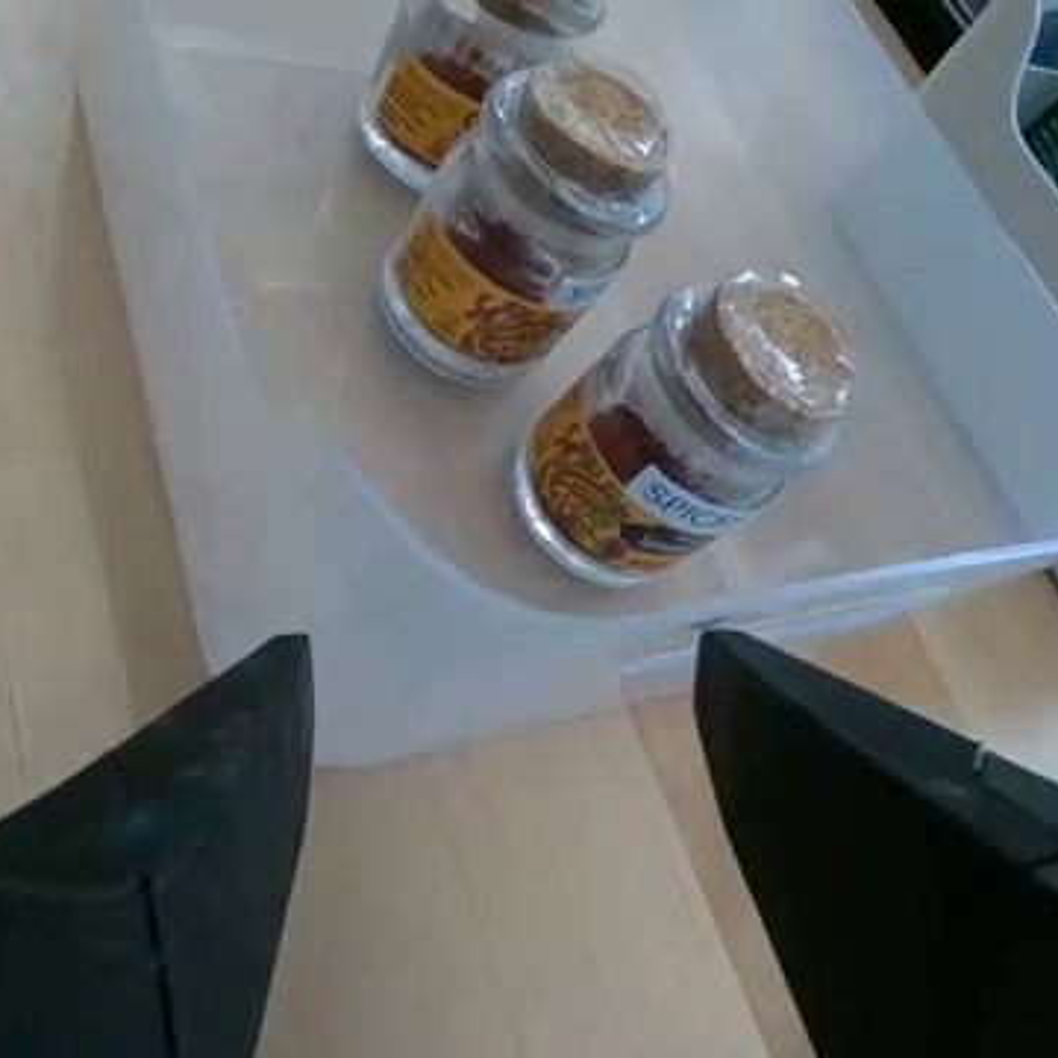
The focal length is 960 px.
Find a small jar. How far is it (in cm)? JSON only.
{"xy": [697, 415], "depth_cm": 15.6}
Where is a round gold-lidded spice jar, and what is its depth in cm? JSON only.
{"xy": [462, 42], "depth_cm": 20.0}
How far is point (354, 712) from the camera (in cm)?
16.4
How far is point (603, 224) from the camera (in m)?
0.171
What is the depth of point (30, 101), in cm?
21.4
